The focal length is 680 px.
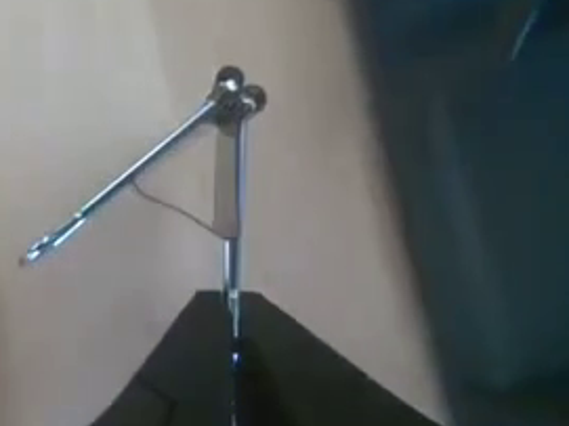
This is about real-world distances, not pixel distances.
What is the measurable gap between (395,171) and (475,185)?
0.059 ft

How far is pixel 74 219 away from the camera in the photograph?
0.410ft

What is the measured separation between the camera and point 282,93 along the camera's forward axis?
141mm

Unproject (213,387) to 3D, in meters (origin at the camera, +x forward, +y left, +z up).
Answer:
(0.070, 0.008, -0.018)

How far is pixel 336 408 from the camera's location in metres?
0.069

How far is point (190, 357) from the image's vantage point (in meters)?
0.077

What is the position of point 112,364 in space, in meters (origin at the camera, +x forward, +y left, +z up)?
(0.125, 0.033, -0.029)

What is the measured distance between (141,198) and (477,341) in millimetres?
77

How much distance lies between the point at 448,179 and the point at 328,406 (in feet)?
0.297

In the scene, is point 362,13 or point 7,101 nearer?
point 7,101

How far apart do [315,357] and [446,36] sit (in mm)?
94

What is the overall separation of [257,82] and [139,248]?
4.1cm

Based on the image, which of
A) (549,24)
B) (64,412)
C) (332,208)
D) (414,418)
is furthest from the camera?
(549,24)

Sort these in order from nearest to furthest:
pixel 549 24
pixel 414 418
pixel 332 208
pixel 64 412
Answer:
pixel 414 418
pixel 64 412
pixel 332 208
pixel 549 24

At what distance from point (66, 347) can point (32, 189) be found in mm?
30

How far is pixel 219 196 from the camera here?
0.444ft

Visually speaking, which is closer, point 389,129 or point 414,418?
point 414,418

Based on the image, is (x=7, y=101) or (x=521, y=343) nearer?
(x=7, y=101)

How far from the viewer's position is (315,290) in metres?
0.141

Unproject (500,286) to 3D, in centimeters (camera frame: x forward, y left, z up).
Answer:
(15.4, -4.5, -1.6)

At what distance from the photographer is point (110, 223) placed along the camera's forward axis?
0.127 m

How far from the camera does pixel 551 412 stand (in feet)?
0.505

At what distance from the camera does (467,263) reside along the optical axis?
0.496 ft
